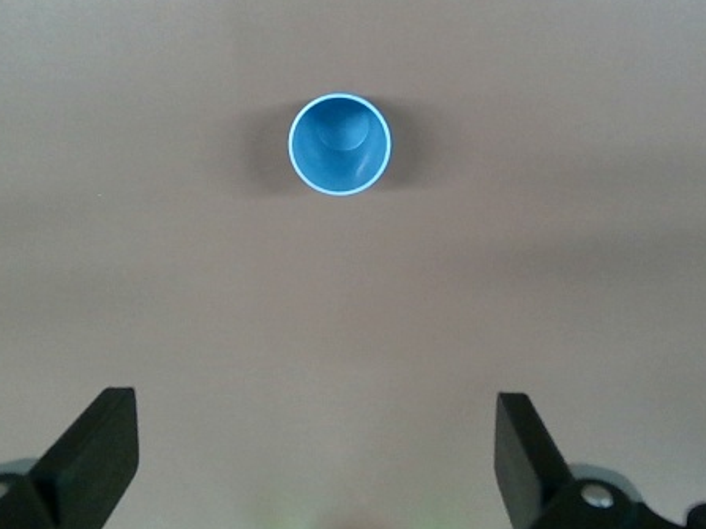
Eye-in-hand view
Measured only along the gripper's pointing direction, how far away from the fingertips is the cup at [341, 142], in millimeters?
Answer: About 416 mm.
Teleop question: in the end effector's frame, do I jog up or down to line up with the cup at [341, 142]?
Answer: Up.
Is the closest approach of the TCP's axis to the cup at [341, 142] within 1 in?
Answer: No.
